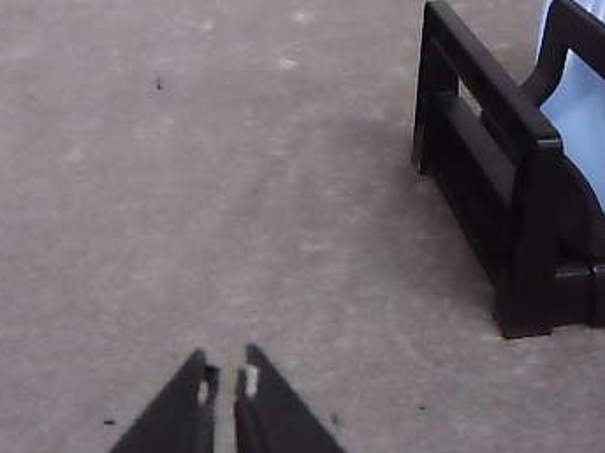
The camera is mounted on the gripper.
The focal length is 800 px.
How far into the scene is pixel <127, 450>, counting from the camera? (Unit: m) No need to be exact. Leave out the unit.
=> 0.09
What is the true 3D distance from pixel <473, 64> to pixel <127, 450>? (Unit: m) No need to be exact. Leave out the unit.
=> 0.24
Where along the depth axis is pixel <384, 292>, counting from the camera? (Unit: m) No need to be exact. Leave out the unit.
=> 0.31
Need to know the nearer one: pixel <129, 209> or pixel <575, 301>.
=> pixel <575, 301>
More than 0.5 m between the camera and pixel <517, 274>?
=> no
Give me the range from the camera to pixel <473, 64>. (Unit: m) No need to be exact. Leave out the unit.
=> 0.30
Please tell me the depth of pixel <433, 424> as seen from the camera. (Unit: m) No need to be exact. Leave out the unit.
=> 0.26
